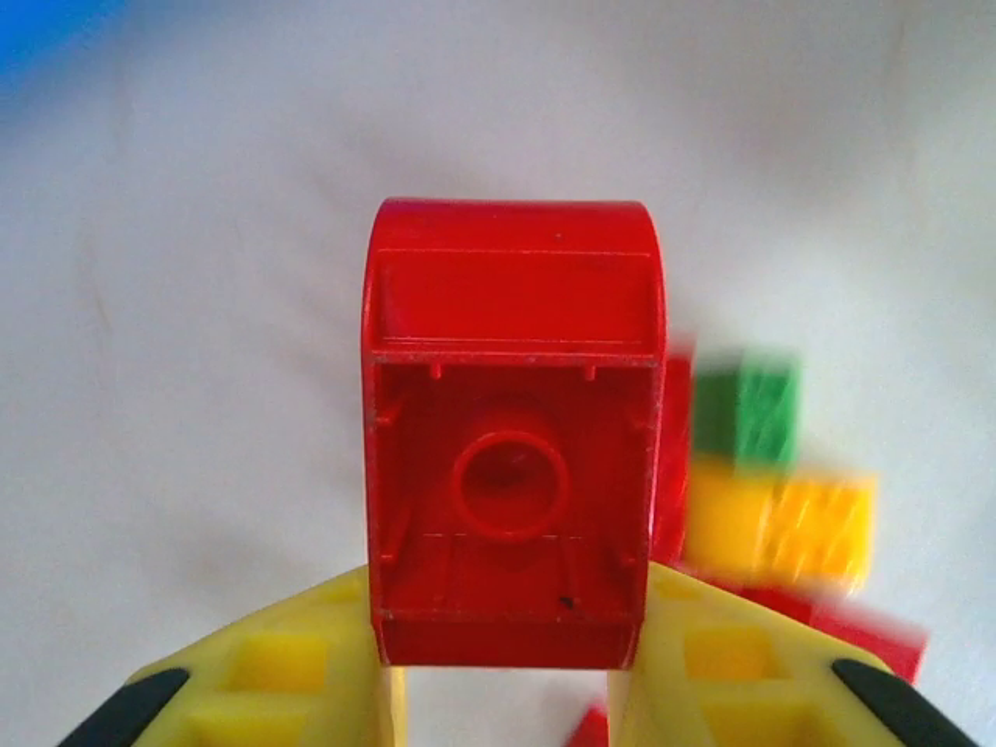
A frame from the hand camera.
Input: Set the gripper width for the red lego at (514, 315): how wide is it? No need to be exact.
Output: The red lego at (514, 315): about 32 mm.
Input: Could you tell me how long the red lego at (514, 315) is in the real world? No need to be exact.
Output: I'd say 55 mm.
Input: The green brick is how far from the camera? No need to be exact.
Output: Its depth is about 171 mm.
Input: Give me the direct distance from the green brick at (744, 411) to the red lego at (514, 315). No need to be exact.
Output: The distance is about 124 mm.
